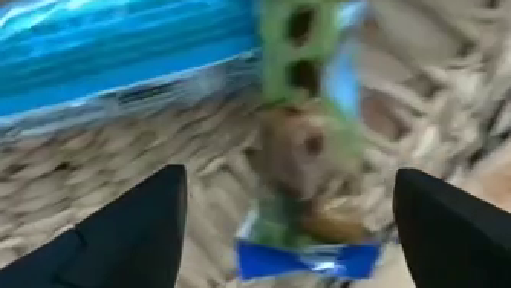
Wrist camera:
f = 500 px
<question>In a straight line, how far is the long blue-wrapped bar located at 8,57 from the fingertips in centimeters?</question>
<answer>6.8 cm.</answer>
